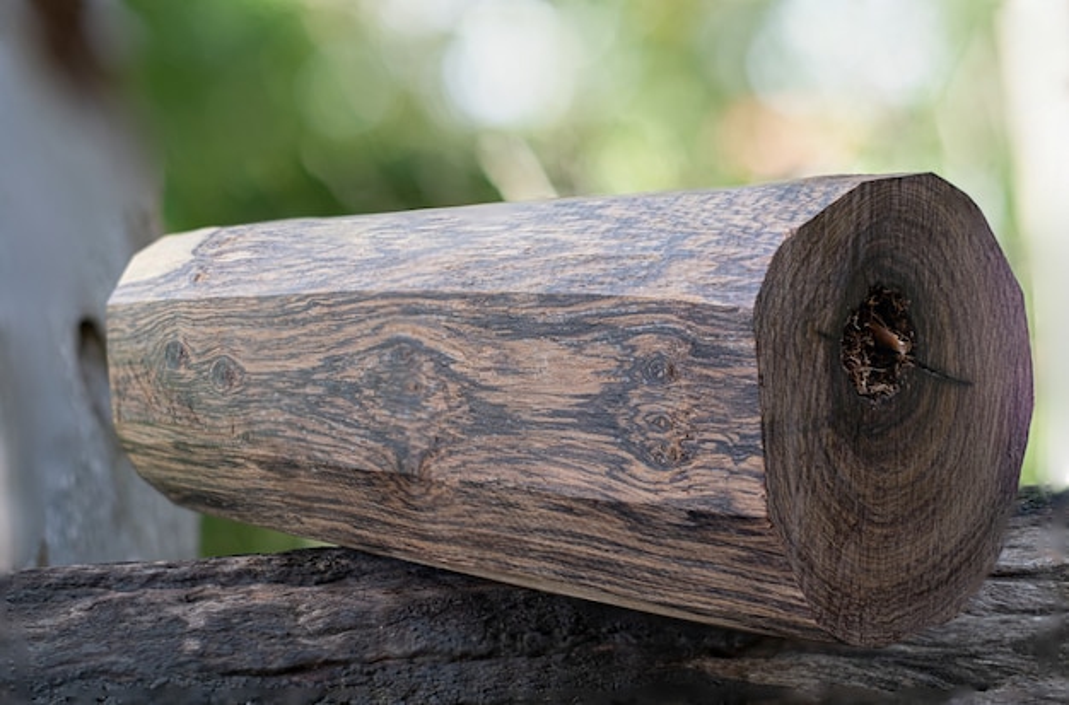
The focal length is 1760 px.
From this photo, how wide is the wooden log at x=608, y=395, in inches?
It's about 6.1 in across.
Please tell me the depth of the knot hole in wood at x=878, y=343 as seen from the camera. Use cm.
The knot hole in wood at x=878, y=343 sits about 69.1 cm away.
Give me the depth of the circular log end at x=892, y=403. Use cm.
Its depth is about 69.0 cm.
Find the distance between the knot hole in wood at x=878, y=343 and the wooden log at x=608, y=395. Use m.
Roughly 0.111 m in a straight line.
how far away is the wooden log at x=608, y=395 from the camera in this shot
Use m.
0.669 m from the camera.
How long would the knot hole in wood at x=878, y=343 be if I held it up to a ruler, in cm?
I'd put the knot hole in wood at x=878, y=343 at 4.5 cm.
